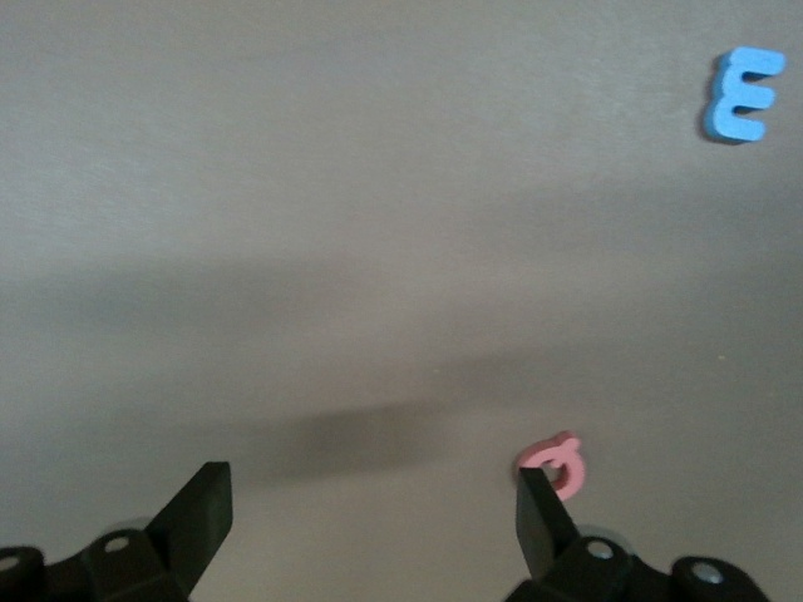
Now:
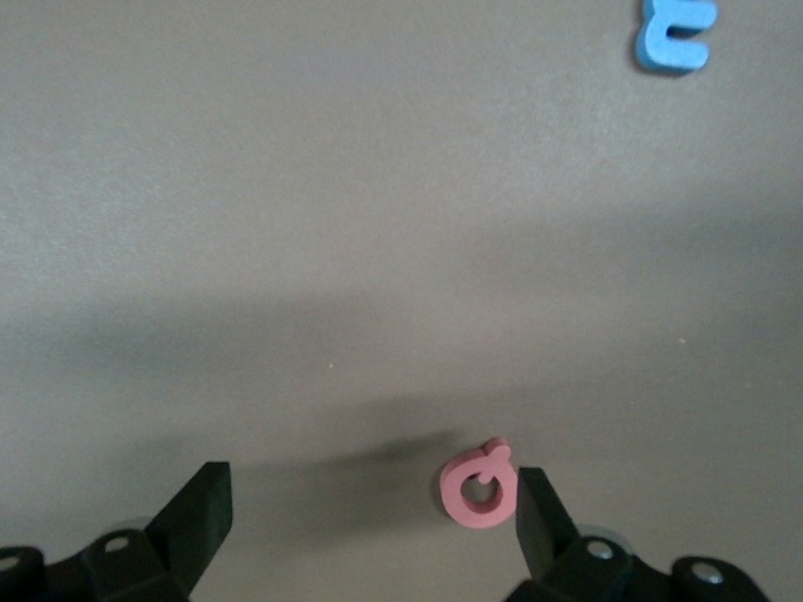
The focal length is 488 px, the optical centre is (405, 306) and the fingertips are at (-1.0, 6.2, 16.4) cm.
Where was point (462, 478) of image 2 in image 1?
[539, 463]
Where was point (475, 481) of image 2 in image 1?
[548, 465]
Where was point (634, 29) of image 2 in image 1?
[704, 104]
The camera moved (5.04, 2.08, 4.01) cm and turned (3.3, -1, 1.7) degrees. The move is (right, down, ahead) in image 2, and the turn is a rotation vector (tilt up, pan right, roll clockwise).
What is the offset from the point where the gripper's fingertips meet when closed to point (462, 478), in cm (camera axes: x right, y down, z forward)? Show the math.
Same point in image 1: (539, 463)
Lens distortion: small
With the camera's turn undone = (539, 463) rotated by (-3.3, 1, -1.7) degrees = (556, 491)
Shift in x = 556 − 462 = 94 px
Pixels from centre = 556 − 405 = 151 px
Depth = (focal length × move right − pixels from centre × move ahead) / shift = (488 × 5.04 − 151 × 4.01) / 94 = (2459.52 − 605.51) / 94 = 1854.01 / 94 = 19.7 cm
Right of the camera = (x − centre x) × depth / focal length = (462 − 405) × 19.7 / 488 = 2.3 cm
Down from the camera = (y − centre y) × depth / focal length = (478 − 306) × 19.7 / 488 = 6.9 cm
From the fingertips = (right, down, depth) − fingertips = (2.3, 6.9, 19.7) − (-1.0, 6.2, 16.4) = (3.3, 0.7, 3.3) cm
Is that point where the fingertips would close? no
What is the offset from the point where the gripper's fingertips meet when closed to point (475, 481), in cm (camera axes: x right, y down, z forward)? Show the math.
Same point in image 1: (548, 465)
Lens distortion: small
With the camera's turn undone = (548, 465) rotated by (-3.3, 1, -1.7) degrees = (566, 493)
Shift in x = 566 − 475 = 91 px
Pixels from centre = 566 − 405 = 161 px
Depth = (focal length × move right − pixels from centre × move ahead) / shift = (488 × 5.04 − 161 × 4.01) / 91 = (2459.52 − 645.61) / 91 = 1813.91 / 91 = 19.9 cm
Right of the camera = (x − centre x) × depth / focal length = (475 − 405) × 19.9 / 488 = 2.9 cm
Down from the camera = (y − centre y) × depth / focal length = (481 − 306) × 19.9 / 488 = 7.1 cm
From the fingertips = (right, down, depth) − fingertips = (2.9, 7.1, 19.9) − (-1.0, 6.2, 16.4) = (3.9, 0.9, 3.5) cm
Is that point where the fingertips would close? no
